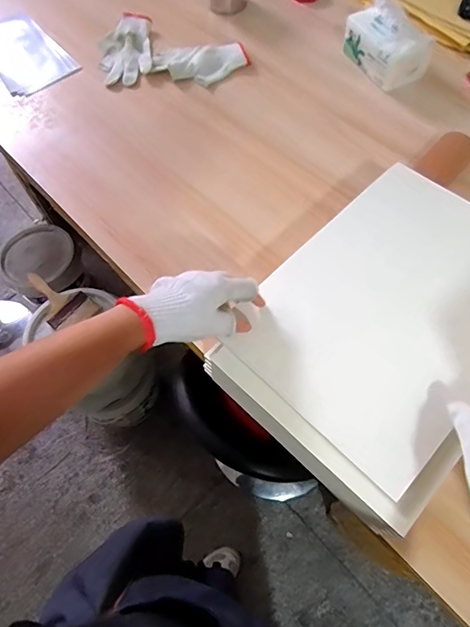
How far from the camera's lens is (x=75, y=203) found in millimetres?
773

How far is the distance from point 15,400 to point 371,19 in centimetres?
86.6

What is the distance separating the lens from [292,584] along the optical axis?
1.171m

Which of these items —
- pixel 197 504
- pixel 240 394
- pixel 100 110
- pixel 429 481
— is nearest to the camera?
pixel 429 481

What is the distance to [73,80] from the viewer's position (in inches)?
34.10

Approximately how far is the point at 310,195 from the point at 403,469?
46.3 centimetres

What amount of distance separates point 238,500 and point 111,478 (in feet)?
1.263

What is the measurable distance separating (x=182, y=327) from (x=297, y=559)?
40.89 inches

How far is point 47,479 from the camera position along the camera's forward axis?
51.60 inches

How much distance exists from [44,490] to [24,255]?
2.366ft

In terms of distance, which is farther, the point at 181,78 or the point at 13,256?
the point at 13,256

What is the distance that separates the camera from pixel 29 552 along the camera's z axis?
1.225m

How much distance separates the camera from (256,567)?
118.0cm

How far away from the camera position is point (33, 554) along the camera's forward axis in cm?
122.0

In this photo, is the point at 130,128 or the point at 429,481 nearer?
the point at 429,481

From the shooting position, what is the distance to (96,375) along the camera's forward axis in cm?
39.8

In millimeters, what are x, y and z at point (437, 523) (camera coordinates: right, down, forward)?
(222, 231, 478)

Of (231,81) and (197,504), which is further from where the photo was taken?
(197,504)

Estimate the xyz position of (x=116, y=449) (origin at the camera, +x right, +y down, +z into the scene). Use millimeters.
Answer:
(-361, 417, 1332)

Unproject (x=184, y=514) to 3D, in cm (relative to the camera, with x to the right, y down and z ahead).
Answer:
(-14.6, 58.0, 126.0)

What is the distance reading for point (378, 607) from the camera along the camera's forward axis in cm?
114.1

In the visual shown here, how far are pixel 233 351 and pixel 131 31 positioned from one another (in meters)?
0.776

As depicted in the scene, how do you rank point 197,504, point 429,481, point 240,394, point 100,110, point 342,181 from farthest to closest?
1. point 197,504
2. point 100,110
3. point 342,181
4. point 240,394
5. point 429,481
